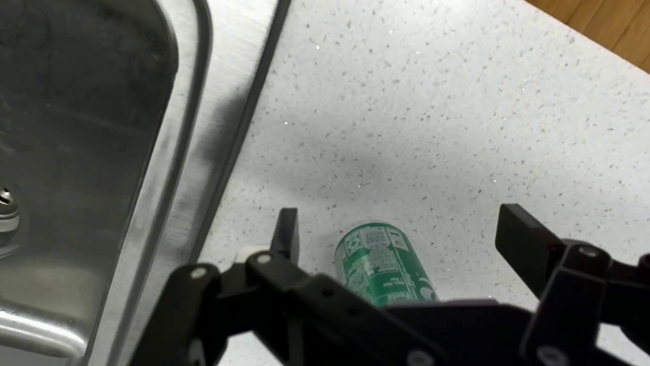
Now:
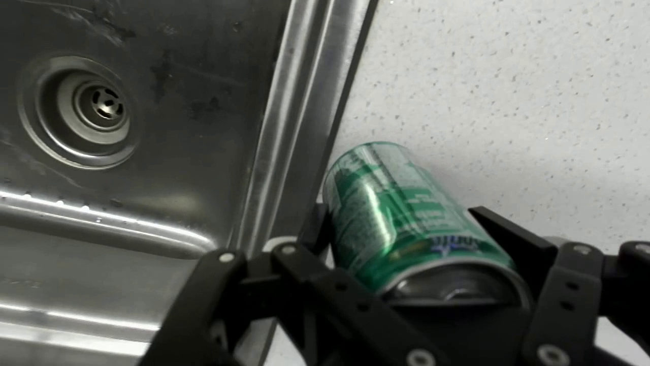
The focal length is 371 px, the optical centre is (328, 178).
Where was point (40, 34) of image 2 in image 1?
out of view
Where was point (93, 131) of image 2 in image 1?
out of view
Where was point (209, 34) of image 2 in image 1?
[103, 155]
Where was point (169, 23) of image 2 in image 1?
[63, 141]
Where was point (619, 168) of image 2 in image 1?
hidden
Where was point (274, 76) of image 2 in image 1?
[122, 246]
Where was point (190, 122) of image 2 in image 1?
[79, 228]
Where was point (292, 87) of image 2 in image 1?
[139, 258]
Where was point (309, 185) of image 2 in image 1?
hidden
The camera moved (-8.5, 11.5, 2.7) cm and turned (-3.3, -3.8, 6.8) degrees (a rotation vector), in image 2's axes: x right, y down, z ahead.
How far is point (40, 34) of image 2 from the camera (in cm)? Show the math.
Same point in image 1: out of view, so can't triangulate
Depth ≈ 34.2 cm
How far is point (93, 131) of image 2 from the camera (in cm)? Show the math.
Same point in image 1: out of view, so can't triangulate
Depth ≈ 40.8 cm
